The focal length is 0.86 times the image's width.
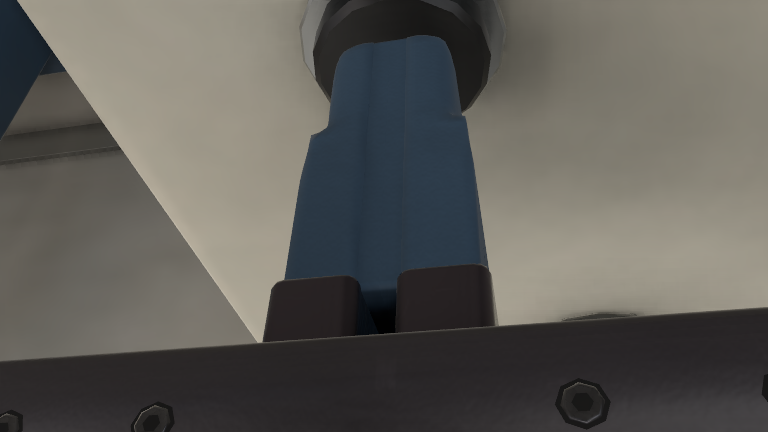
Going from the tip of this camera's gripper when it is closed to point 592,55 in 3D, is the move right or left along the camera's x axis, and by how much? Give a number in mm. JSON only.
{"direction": "right", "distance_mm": 44}

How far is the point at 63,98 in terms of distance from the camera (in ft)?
4.30

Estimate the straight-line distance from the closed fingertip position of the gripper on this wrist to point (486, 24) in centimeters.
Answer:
3.5

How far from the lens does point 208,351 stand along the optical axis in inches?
2.88

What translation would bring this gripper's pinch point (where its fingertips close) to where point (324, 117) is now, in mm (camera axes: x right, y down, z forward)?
(-21, -7, 45)

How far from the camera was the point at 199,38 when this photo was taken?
15.7 centimetres

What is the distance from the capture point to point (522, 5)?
14.7 centimetres

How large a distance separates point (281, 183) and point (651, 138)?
4.10 inches

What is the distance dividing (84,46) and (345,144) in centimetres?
9.5

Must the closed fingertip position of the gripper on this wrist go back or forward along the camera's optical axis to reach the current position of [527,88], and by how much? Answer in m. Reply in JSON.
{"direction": "forward", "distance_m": 0.035}

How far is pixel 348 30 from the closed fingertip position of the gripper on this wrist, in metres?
0.03

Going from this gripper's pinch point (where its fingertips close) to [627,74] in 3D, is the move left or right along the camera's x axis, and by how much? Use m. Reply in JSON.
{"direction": "right", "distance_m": 0.054}

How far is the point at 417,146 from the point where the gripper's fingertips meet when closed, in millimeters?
35

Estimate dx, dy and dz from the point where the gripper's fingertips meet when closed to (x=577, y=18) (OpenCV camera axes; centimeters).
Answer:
(3.9, -2.5, 1.9)

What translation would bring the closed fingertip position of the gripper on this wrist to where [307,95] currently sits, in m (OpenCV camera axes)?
(-0.025, -0.012, 0.039)

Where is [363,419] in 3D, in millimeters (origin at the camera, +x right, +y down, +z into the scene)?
(-2, 20, 64)

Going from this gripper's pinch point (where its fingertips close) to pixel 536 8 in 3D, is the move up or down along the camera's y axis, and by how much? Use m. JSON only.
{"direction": "up", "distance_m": 0.027}

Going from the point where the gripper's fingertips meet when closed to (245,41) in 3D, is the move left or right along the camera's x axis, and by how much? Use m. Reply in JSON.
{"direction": "left", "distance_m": 0.038}

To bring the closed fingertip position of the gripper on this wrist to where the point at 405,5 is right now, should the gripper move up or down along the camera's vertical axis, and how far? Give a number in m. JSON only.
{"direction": "up", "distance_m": 0.024}
